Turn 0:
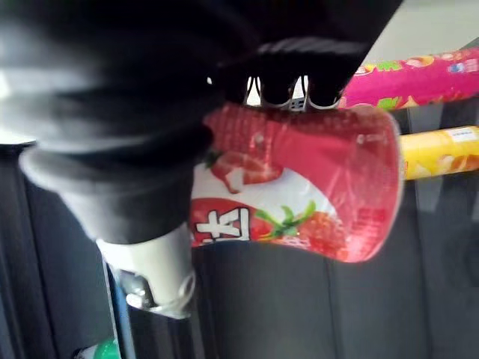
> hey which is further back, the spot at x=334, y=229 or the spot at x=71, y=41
spot at x=334, y=229
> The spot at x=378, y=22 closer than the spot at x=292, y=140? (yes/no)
yes
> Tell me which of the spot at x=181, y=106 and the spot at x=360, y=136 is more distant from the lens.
spot at x=360, y=136
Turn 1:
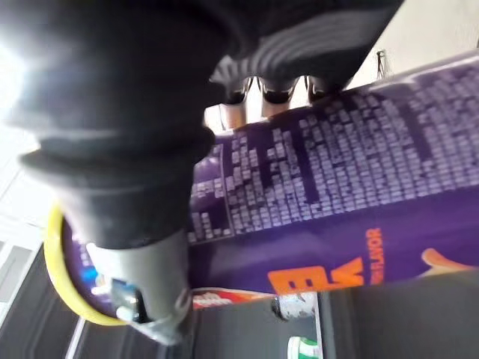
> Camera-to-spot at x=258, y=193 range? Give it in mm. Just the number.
84
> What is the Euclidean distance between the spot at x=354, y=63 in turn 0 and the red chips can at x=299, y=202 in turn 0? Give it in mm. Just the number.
53
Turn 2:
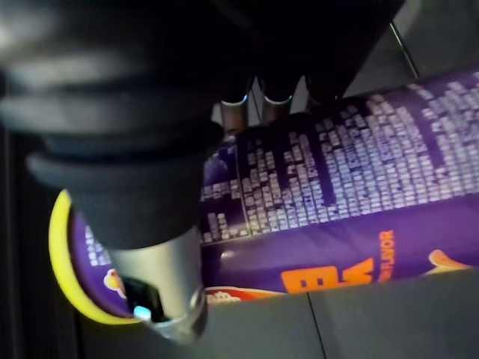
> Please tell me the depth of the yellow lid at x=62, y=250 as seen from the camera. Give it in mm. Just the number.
92
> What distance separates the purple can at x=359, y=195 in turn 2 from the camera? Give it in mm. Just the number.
79
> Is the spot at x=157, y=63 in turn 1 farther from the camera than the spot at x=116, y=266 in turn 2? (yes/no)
no
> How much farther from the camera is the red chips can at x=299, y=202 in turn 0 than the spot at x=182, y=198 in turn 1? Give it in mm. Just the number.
22
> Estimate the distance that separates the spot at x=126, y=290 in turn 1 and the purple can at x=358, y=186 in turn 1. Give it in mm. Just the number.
81
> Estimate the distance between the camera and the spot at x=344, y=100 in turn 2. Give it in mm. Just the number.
88
